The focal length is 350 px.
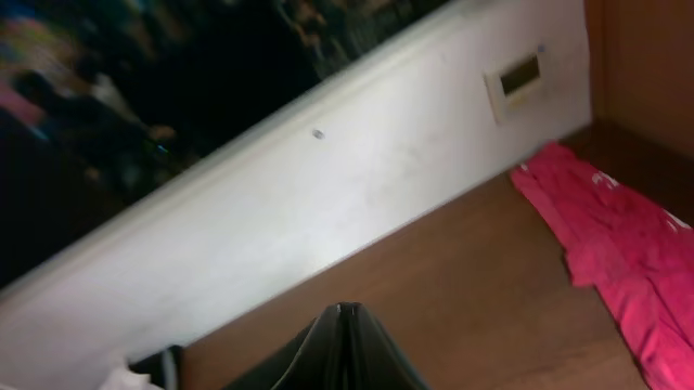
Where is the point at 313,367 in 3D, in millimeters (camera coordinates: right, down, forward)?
(-5, 30, 60)

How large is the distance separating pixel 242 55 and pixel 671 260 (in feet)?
2.605

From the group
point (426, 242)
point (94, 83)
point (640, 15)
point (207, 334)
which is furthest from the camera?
point (207, 334)

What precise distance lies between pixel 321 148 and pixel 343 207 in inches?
6.33

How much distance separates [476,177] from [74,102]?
2.802 ft

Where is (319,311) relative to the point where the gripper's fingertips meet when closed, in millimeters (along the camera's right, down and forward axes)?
(-57, 238, 720)

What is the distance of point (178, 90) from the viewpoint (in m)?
0.672

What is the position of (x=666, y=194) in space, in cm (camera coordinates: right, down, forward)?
(56.4, 0.1, 60.9)

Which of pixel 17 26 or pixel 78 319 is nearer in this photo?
pixel 17 26

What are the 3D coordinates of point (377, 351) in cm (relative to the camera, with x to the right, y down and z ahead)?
(0.6, 3.0, 6.6)

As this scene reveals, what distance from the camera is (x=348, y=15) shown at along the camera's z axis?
652 mm

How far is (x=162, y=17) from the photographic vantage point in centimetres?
60.9

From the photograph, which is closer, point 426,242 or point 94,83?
point 94,83

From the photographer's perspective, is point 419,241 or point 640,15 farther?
point 419,241

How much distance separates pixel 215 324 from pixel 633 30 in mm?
1110

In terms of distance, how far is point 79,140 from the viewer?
68.5 cm

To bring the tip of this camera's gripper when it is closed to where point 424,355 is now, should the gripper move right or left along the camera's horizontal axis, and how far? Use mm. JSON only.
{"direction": "right", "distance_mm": 145}

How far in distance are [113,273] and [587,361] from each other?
0.919 metres

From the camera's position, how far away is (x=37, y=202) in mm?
727

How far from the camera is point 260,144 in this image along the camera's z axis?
68.8 centimetres

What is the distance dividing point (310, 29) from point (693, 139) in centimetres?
70.9

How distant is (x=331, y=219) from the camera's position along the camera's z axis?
0.827m

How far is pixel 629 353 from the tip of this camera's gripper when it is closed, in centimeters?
60.2

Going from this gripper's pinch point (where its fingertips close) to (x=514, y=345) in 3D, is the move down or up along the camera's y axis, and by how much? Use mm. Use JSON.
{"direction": "down", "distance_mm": 214}

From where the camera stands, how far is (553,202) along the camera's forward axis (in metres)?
0.704

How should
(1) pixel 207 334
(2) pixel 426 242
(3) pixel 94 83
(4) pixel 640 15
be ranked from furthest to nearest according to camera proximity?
(1) pixel 207 334
(2) pixel 426 242
(3) pixel 94 83
(4) pixel 640 15

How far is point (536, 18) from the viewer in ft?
2.149
